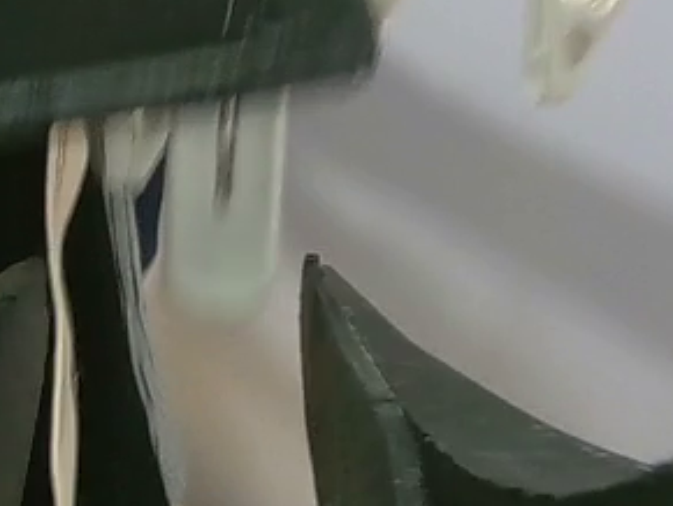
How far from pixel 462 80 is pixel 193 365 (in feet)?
0.88

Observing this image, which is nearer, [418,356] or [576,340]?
[418,356]

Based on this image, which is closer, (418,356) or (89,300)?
(418,356)

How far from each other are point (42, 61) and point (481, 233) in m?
0.33

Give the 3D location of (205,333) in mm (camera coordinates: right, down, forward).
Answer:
(-81, 49, 558)

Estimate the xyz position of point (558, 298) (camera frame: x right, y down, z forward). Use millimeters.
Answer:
(89, 18, 395)

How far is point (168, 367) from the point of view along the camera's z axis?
592 mm

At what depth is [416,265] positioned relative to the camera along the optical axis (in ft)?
1.45

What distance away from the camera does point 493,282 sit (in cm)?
41.4

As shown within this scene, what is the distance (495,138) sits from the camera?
1.300 ft

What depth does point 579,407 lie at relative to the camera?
0.40 m

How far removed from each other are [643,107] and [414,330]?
0.15m

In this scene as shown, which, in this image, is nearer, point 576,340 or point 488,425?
point 488,425

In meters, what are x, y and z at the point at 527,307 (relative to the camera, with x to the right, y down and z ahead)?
(0.079, 0.022, 0.405)

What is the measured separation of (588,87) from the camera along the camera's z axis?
365 millimetres

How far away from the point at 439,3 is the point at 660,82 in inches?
3.93

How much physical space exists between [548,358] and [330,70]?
31.7 cm

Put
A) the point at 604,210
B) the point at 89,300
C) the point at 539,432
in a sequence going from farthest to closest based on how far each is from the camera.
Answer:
1. the point at 604,210
2. the point at 89,300
3. the point at 539,432

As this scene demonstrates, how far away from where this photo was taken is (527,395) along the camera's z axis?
0.41 metres

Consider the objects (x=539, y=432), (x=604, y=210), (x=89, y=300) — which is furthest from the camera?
(x=604, y=210)

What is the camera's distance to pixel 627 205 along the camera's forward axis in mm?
365

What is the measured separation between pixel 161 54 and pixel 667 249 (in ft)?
0.97

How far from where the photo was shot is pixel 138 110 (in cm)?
10.1
